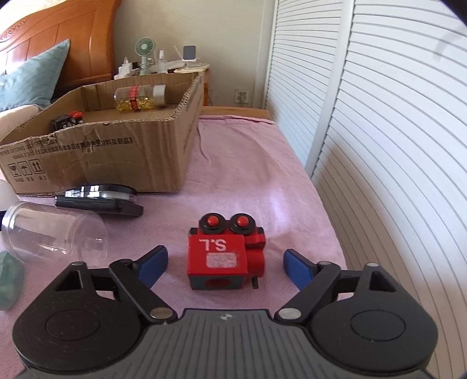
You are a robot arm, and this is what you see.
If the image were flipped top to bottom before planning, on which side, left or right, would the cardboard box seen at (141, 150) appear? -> left
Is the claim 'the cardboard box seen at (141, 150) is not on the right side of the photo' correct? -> yes
